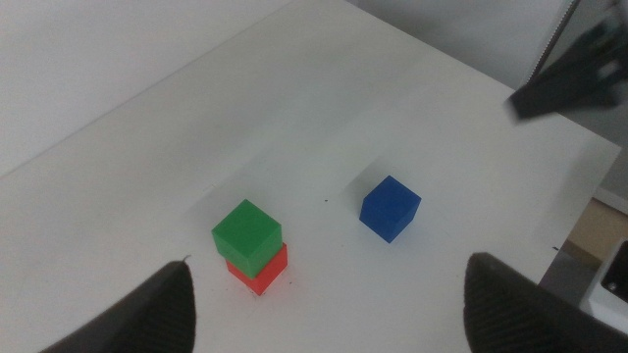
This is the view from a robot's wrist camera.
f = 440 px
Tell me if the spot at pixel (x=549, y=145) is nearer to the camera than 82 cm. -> yes
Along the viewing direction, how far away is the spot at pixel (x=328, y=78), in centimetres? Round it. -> 72 cm
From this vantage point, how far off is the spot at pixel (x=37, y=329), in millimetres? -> 485 mm
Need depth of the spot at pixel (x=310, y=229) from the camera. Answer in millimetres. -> 559 mm
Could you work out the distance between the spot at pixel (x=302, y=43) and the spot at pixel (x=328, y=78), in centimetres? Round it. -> 10 cm
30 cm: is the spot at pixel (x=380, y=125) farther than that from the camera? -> yes
